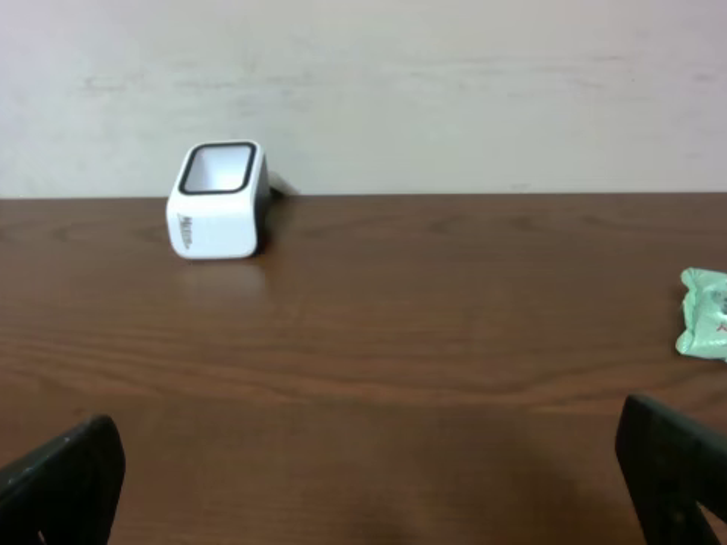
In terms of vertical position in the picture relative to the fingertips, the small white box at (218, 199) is further up.
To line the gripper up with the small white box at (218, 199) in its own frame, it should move 13.3 cm left and 6.0 cm down.
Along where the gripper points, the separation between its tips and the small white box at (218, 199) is 37.6 cm.
